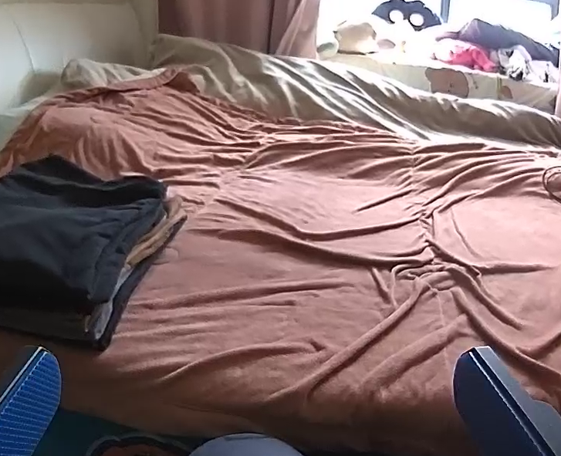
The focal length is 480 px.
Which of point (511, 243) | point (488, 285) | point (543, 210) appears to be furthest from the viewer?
point (543, 210)

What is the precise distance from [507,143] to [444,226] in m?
0.773

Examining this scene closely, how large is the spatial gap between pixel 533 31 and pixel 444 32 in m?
0.547

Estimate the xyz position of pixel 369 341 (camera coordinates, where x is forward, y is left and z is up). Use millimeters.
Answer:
(499, -96, -122)

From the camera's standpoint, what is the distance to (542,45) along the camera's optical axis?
1.929 m

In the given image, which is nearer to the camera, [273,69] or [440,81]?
[273,69]

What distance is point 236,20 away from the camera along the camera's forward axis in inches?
71.38

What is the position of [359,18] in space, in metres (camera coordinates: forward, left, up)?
(1.906, -0.355, 0.901)

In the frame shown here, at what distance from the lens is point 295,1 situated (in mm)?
1719

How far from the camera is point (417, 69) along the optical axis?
1.886 metres

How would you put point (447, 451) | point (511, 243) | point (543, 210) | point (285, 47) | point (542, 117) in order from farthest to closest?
1. point (285, 47)
2. point (542, 117)
3. point (543, 210)
4. point (511, 243)
5. point (447, 451)

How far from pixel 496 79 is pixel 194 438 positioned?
76.41 inches

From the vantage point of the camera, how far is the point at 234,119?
1291 millimetres

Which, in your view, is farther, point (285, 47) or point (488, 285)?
point (285, 47)

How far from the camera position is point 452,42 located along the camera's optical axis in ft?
6.545

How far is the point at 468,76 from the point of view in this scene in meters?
1.864

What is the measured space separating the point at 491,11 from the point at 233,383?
237.9cm

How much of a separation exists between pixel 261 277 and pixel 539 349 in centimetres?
36.4

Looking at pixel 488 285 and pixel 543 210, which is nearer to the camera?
pixel 488 285

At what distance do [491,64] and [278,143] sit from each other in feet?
4.428

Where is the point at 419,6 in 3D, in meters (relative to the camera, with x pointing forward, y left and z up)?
(2.056, -0.686, 1.059)

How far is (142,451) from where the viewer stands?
462mm

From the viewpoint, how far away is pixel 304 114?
4.443ft
